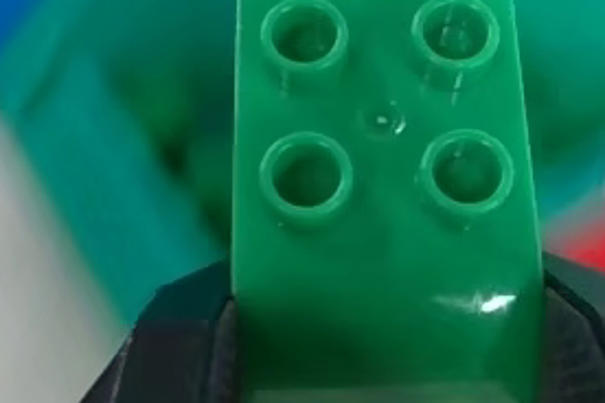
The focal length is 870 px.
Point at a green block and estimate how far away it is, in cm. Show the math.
Position in the image: (384, 215)
Endpoints: (233, 193), (531, 187)
Apparent size = √((531 − 233)² + (193 − 187)²) = 298 px
Physical size ≈ 3.0 cm
Depth = focal length × physical size ÷ apparent size = 870 × 3.0 ÷ 298 = 8.8 cm
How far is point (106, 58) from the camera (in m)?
0.20
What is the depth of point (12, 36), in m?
0.20
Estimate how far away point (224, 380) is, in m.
0.07
